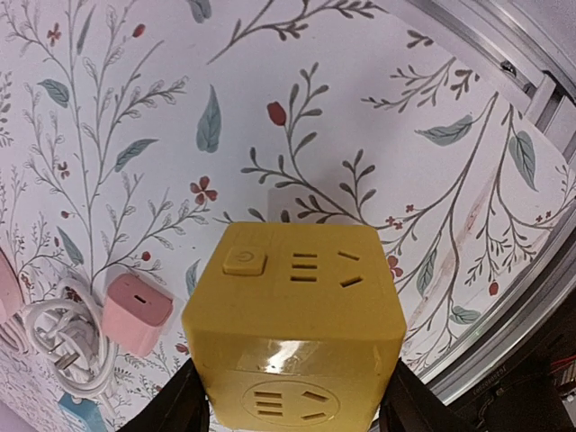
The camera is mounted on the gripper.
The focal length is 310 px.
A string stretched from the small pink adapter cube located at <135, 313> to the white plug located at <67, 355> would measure 8 cm.
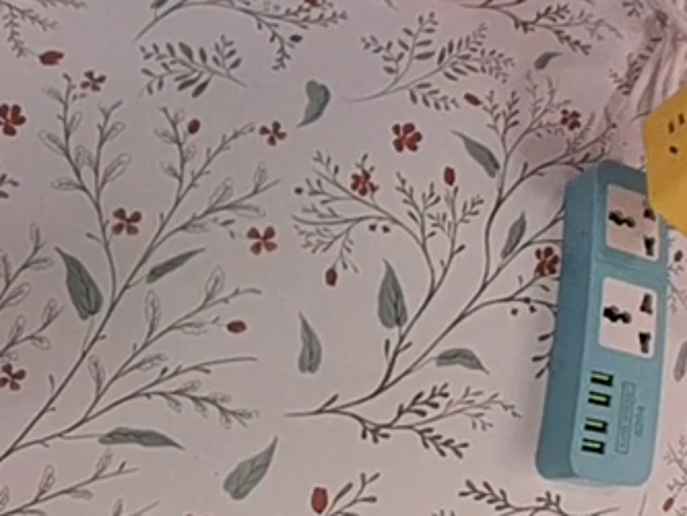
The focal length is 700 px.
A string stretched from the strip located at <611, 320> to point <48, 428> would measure 26 cm.
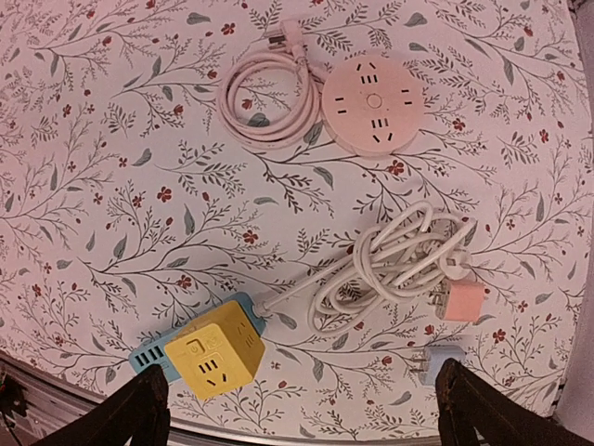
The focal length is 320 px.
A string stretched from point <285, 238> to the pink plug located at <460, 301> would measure 19 cm.
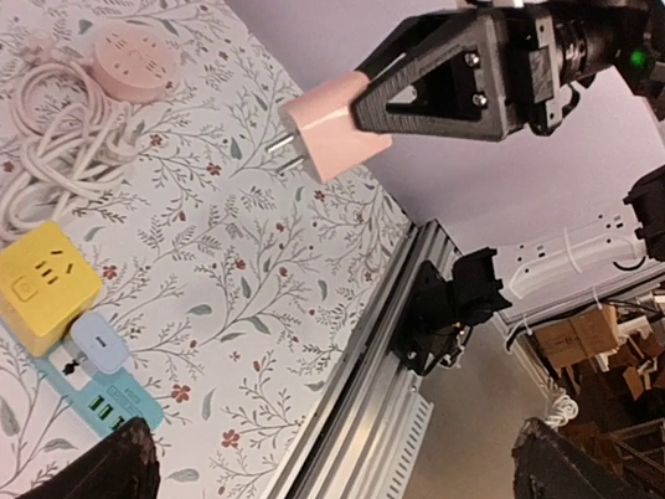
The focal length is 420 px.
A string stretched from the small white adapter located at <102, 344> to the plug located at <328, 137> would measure 20 cm.
